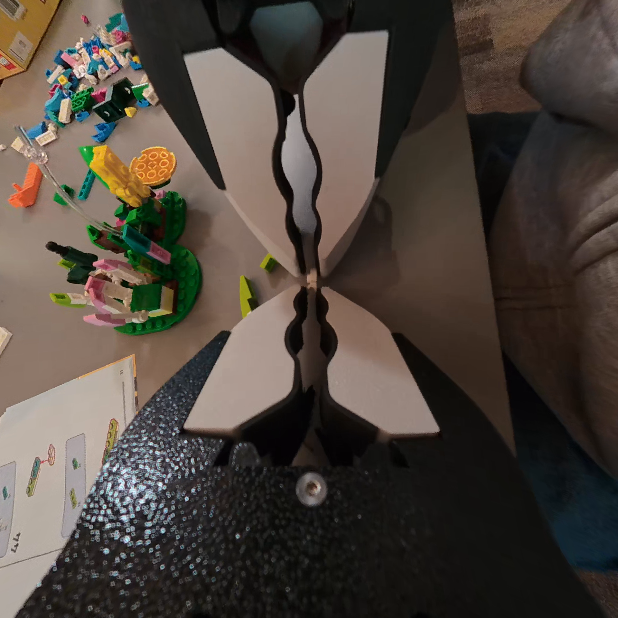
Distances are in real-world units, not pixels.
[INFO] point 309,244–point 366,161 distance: 2.6 inches
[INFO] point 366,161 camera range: 3.9 inches
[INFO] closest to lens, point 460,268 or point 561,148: Point 460,268
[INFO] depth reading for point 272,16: 3.5 inches
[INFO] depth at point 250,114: 3.6 inches
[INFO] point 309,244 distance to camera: 6.3 inches
